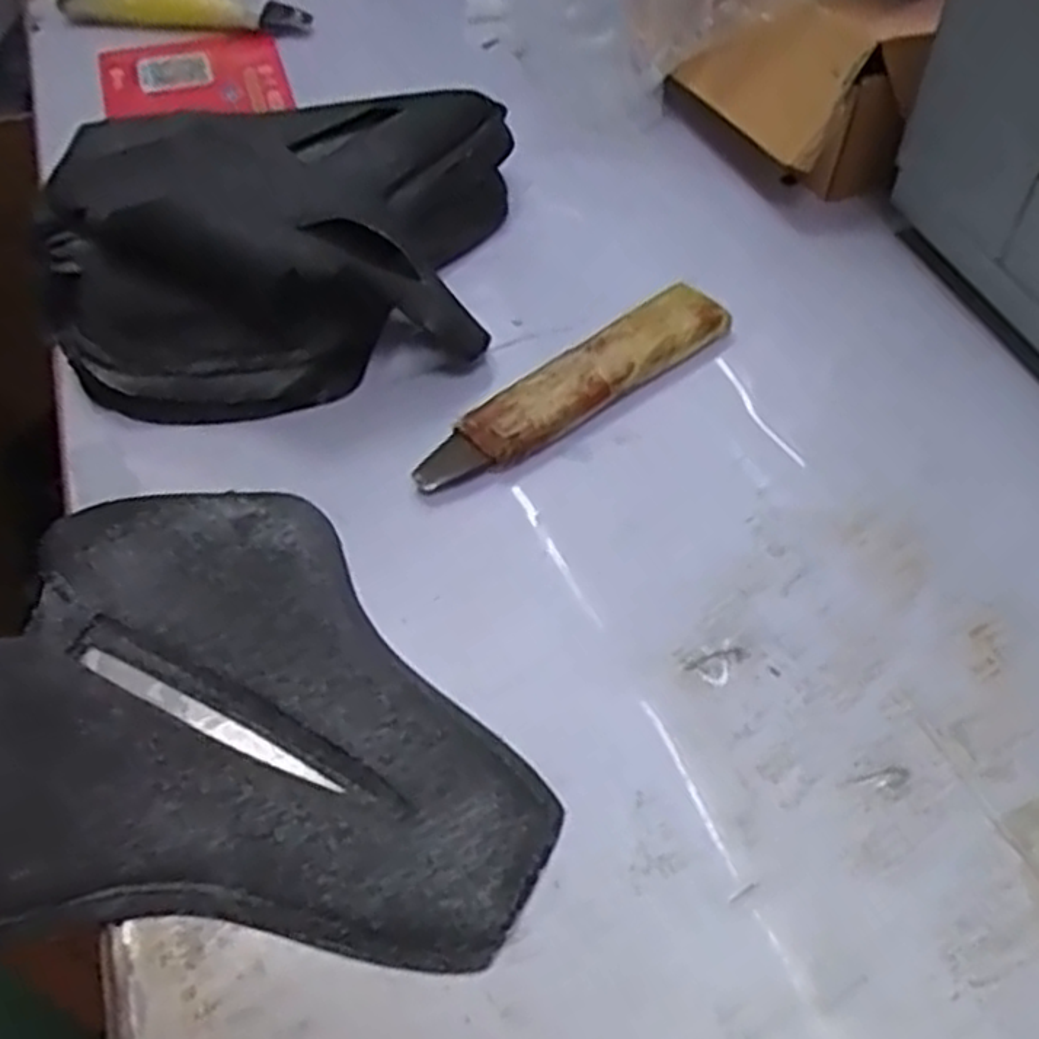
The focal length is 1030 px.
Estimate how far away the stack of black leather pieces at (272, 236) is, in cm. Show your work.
Edge pixels: (38, 257), (506, 218)
Physical span: about 24.1 cm
Apparent span = sqrt((506 - 38)^2 + (257 - 218)^2) = 470 px
Depth = focal length * physical span / apparent span = 1030 * 24.1 / 470 = 52.8 cm
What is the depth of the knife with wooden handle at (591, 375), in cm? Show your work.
Edge pixels: (416, 489), (718, 302)
Physical span: about 17.1 cm
Apparent span = sqrt((718 - 416)^2 + (489 - 302)^2) = 355 px
Depth = focal length * physical span / apparent span = 1030 * 17.1 / 355 = 49.6 cm
